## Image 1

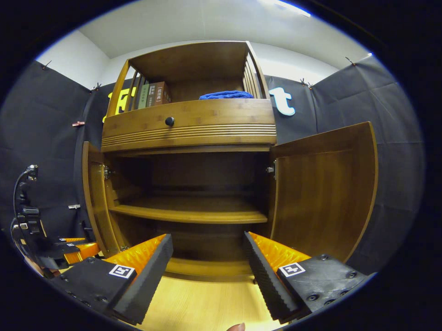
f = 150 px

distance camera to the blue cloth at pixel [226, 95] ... 17.8 inches
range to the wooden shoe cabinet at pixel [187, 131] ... 14.5 inches
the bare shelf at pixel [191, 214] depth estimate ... 16.8 inches
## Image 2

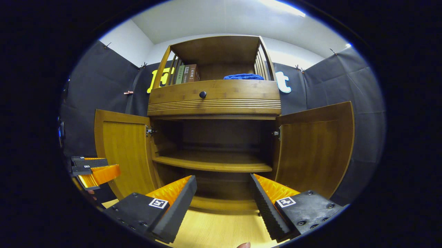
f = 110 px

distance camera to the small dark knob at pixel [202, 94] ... 14.4 inches
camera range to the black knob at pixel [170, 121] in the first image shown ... 13.9 inches
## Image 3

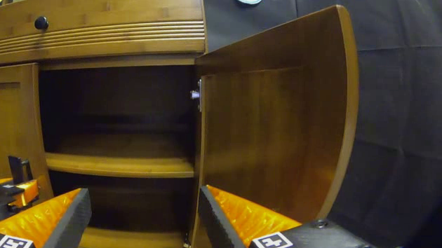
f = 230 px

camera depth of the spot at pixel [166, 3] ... 12.1 inches
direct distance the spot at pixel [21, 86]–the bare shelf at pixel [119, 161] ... 10.0 inches
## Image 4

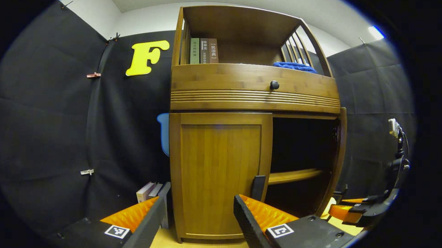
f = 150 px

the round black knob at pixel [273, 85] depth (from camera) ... 14.5 inches
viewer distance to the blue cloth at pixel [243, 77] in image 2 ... 17.9 inches
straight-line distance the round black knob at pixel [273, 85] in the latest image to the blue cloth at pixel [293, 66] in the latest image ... 8.8 inches
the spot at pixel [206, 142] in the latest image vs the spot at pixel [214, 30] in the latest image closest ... The spot at pixel [206, 142] in the latest image
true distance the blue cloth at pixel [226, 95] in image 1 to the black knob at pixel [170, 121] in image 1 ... 9.1 inches
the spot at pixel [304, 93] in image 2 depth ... 35.6 inches
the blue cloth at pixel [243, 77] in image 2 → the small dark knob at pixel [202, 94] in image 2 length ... 9.1 inches
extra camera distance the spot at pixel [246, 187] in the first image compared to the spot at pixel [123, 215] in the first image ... 12.2 inches
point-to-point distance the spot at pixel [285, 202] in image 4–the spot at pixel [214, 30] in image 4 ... 44.7 inches
